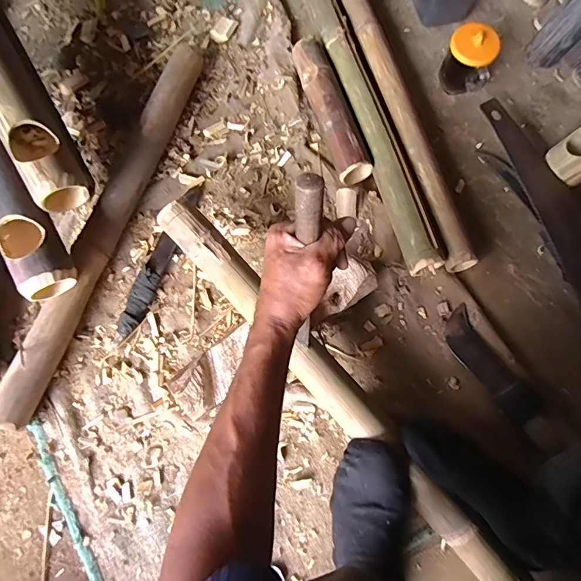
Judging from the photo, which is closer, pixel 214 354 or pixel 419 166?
pixel 214 354

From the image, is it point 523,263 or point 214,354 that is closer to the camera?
point 214,354

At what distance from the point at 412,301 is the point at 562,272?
0.783 feet

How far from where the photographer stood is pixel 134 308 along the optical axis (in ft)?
1.972

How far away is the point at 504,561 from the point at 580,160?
568mm

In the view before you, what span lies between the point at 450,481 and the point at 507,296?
0.999ft

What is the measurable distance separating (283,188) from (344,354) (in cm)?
29.0

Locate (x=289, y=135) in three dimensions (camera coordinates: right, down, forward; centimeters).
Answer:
(-0.3, -26.9, 69.9)

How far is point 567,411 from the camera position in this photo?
1.879ft

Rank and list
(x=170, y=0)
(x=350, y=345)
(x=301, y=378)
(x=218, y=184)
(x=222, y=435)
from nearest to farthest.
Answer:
(x=222, y=435), (x=301, y=378), (x=350, y=345), (x=218, y=184), (x=170, y=0)

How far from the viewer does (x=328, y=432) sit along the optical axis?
57.4cm

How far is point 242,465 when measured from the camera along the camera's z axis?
0.313m

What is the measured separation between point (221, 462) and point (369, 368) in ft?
1.098

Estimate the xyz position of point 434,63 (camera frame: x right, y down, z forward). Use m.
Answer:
(0.266, -0.419, 0.746)

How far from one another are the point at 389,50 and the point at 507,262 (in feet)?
1.362

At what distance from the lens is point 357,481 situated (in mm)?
504

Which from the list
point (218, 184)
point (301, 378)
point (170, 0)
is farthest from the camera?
point (170, 0)

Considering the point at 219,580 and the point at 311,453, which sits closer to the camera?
the point at 219,580

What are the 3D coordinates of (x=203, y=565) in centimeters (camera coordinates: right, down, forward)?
(-5.8, 18.4, 27.0)

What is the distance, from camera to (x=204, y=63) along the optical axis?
0.738 m

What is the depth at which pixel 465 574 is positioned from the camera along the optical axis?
0.526 metres

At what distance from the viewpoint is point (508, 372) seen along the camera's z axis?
58.8 cm

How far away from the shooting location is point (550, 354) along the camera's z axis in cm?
60.9
